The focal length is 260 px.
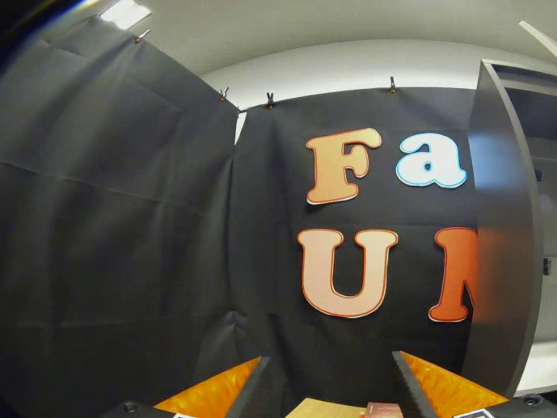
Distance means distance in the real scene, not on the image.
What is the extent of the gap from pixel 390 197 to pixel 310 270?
0.38 meters

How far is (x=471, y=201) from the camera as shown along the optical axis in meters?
0.63

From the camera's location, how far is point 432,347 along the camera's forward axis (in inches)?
21.96

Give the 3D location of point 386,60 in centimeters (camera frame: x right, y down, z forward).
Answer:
(54.2, -98.4, 114.0)

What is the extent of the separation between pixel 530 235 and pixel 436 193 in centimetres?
51.3

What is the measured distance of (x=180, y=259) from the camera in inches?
29.65

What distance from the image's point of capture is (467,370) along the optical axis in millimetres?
392

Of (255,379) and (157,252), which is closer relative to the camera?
(255,379)

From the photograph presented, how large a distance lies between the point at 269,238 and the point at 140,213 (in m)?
0.47

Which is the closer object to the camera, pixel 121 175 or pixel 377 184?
pixel 121 175

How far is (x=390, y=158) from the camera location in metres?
0.82

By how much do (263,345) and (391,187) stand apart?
78.8 centimetres

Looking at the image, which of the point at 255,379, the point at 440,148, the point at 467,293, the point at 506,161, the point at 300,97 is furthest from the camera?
the point at 300,97

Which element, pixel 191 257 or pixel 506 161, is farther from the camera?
pixel 191 257

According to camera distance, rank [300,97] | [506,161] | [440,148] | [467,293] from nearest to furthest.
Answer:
[506,161], [467,293], [440,148], [300,97]

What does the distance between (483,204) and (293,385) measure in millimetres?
956

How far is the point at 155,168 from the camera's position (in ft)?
2.38

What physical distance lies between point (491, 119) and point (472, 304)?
57.2 cm

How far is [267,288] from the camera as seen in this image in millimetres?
893

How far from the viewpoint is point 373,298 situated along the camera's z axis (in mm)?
705

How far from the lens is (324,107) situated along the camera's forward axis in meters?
1.04

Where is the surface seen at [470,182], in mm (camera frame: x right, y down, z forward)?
(603, -120, 656)

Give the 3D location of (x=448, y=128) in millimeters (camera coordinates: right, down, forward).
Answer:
(601, -367, 764)
